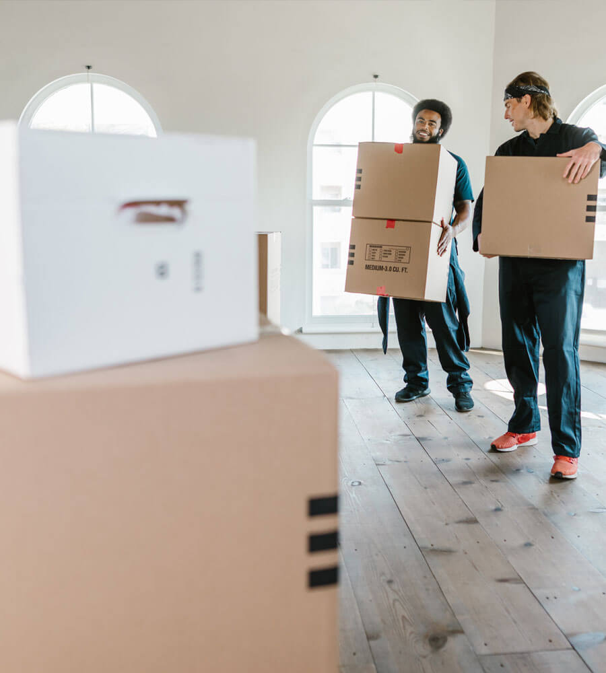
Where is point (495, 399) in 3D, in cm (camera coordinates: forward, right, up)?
(369, 105, -34)

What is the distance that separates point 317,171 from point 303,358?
4259 mm

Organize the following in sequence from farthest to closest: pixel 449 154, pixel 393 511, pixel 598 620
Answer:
pixel 449 154 > pixel 393 511 > pixel 598 620

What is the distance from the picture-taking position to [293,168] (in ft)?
15.9

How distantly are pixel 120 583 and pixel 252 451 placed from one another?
8.4 inches

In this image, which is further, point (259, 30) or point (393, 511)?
point (259, 30)

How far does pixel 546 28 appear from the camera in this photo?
453 cm

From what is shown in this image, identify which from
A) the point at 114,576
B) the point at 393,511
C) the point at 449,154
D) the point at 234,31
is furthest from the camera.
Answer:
the point at 234,31

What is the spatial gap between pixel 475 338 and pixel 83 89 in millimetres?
3307

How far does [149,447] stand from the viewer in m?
0.76

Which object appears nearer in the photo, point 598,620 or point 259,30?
point 598,620

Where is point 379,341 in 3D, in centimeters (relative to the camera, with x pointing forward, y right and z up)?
(506, 57, -4)

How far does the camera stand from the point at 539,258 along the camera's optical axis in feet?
8.51

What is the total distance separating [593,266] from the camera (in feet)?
15.2

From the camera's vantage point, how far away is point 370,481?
258 centimetres

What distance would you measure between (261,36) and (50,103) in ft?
5.03

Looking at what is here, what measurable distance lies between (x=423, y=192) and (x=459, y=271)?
0.62 metres

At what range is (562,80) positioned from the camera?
4516 millimetres

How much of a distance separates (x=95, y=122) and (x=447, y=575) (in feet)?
13.2

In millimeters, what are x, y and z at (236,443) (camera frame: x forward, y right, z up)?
(780, -77, -122)

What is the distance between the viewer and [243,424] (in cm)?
78

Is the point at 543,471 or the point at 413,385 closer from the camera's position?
the point at 543,471

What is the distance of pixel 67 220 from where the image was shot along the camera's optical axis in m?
0.74
